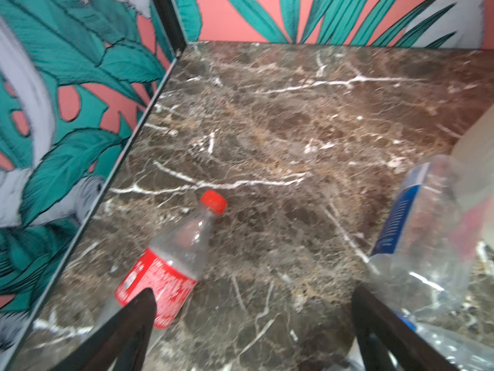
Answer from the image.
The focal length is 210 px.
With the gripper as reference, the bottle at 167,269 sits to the left.
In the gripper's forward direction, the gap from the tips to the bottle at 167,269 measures 7.6cm.
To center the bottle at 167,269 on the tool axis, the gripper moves 7.5cm left and 6.9cm down.
